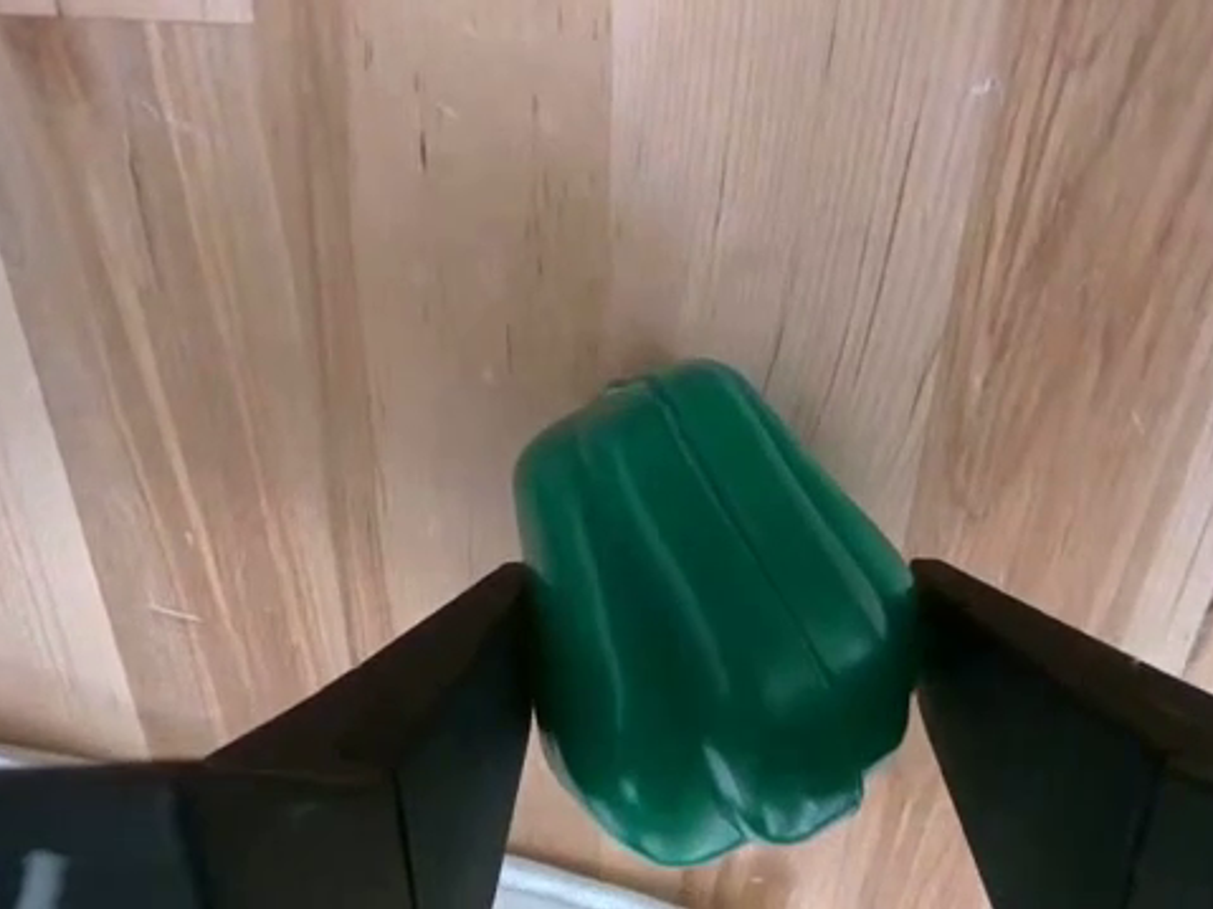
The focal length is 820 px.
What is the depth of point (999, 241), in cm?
10.2
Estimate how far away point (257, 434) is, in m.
0.12
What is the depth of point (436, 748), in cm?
6.7
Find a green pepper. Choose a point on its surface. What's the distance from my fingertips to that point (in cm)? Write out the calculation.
Where the fingertips would meet: at (733, 596), depth ≈ 10.9 cm
Green pepper: at (725, 667), depth ≈ 8.2 cm
Forward = object depth − fingertip depth = 8.2 − 10.9 = -2.7 cm
Right of the fingertips ≈ -0.3 cm
Down from the fingertips ≈ 0.2 cm
Distance = √(forward² + right² + down²) = √((-2.7)² + (-0.3)² + 0.2²) = 2.7 cm
